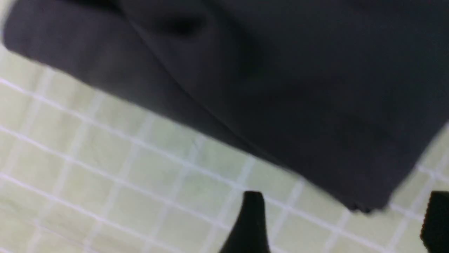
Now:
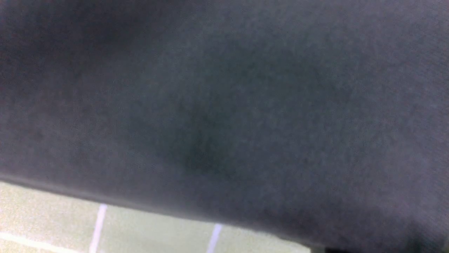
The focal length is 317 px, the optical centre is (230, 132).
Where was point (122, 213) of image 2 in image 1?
[269, 172]
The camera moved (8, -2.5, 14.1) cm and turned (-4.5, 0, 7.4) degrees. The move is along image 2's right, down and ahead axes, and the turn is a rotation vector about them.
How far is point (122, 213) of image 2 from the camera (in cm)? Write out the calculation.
In image 1: (269, 172)
Lens distortion: small
Without the rotation = (269, 172) rotated by (4.5, 0, -7.4) degrees = (272, 142)
Parallax in x = 272 - 122 = 150 px
Pixels from centre = 272 - 230 = 42 px
Depth = (focal length * move right - pixels from centre * move ahead) / parallax = (317 * 8 - 42 * 14.1) / 150 = (2536 - 592.2) / 150 = 1943.8 / 150 = 13.0 cm
